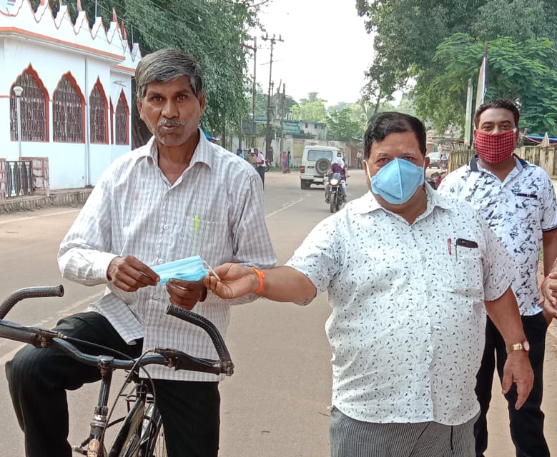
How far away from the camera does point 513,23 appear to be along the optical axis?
23.3 meters

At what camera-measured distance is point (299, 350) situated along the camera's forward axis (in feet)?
18.7

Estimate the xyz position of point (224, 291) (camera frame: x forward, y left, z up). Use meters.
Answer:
(2.05, 0.16, -0.19)

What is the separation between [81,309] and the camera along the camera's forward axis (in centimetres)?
691

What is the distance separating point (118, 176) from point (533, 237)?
2.00 metres

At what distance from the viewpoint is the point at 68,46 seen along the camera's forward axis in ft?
63.8

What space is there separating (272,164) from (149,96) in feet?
180

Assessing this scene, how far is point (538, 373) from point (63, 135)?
1878 cm

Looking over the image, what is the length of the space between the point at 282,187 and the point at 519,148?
1707 cm

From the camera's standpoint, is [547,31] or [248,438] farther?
[547,31]

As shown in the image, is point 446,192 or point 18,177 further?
point 18,177

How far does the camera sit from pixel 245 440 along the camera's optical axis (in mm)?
3885

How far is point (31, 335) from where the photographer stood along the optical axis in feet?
6.35

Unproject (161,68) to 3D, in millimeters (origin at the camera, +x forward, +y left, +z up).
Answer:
(2395, 405, 554)

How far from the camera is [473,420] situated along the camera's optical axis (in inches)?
92.7

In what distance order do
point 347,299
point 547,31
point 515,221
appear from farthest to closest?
point 547,31
point 515,221
point 347,299

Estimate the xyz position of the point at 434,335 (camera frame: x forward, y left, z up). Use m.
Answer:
(2.19, -0.49, -0.34)

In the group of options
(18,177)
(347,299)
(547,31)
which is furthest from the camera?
(547,31)

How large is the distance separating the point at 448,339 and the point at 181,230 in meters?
0.98

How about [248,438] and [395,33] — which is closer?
[248,438]

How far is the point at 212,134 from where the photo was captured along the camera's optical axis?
1197 inches

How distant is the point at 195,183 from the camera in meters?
2.49

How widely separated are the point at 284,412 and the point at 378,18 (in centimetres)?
2722
